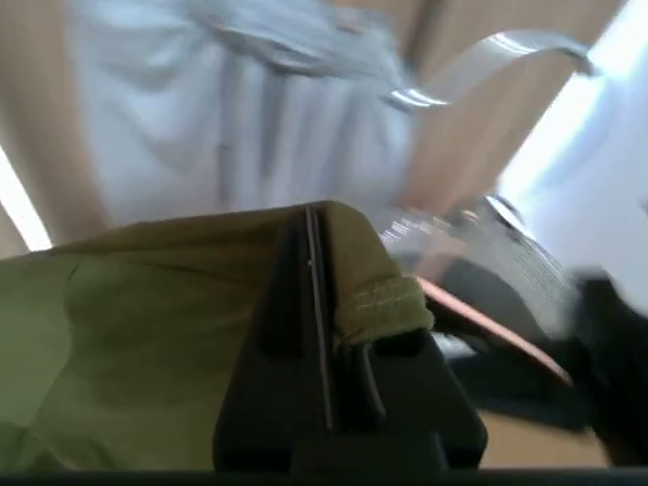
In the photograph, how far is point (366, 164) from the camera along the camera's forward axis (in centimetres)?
46.3

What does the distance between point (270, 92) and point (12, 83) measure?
381 millimetres

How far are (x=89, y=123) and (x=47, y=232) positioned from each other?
28.3cm

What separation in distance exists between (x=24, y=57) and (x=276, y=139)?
14.92 inches

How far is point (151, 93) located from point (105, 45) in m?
0.074

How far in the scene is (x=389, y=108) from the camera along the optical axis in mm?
423

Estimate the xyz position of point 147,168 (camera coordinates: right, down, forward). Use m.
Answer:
(-0.273, -0.115, 0.662)

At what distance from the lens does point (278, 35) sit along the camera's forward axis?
41.9cm

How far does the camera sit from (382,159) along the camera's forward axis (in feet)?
1.489

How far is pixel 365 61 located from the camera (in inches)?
15.80

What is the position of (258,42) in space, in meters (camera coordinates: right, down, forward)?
(-0.065, -0.193, 0.423)

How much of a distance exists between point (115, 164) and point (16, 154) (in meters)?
0.140

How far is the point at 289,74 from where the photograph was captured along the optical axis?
43.4 cm

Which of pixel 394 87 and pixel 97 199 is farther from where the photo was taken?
pixel 97 199

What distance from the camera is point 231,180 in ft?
1.870

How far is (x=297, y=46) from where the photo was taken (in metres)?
0.415

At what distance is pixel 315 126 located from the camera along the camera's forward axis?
46.3cm

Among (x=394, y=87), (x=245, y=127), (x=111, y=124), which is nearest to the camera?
(x=394, y=87)

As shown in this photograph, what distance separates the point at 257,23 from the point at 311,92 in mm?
82

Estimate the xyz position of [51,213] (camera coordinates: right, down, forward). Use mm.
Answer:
(-484, -51, 746)

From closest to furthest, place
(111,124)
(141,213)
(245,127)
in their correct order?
(245,127), (111,124), (141,213)

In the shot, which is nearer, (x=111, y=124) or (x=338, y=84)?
(x=338, y=84)

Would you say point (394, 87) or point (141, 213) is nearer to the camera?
point (394, 87)
